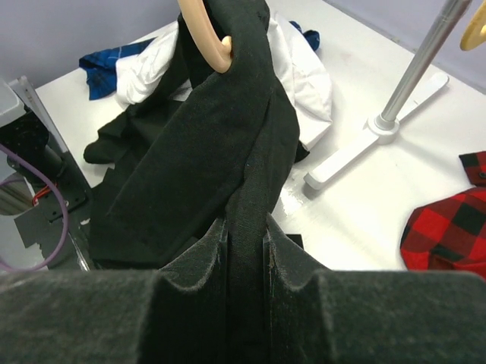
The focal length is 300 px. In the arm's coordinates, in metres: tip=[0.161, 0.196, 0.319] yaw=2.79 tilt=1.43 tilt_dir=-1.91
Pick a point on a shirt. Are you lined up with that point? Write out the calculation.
Shirt: at (197, 152)
Where the gripper would land, going straight down: (245, 217)
Gap right in the picture: about -0.015 m
Gap up in the picture: about 0.009 m
Picture right, in the arm's axes = (cos(yaw), sin(yaw)) = (cos(2.79), sin(2.79)) = (-0.939, 0.344)
Picture up, in the arm's axes = (-sin(yaw), cos(yaw)) = (-0.344, -0.939)
Move = gap right * picture right + gap up * picture up = -0.015 * (-0.939, 0.344) + 0.009 * (-0.344, -0.939) = (0.011, -0.014) m
Target = tip + move = (0.161, 0.196) + (0.011, -0.014) = (0.172, 0.182) m
Length of the move = sqrt(0.011^2 + (-0.014)^2) = 0.018 m
Lined up (within 0.02 m)? 0.018 < 0.02, so yes
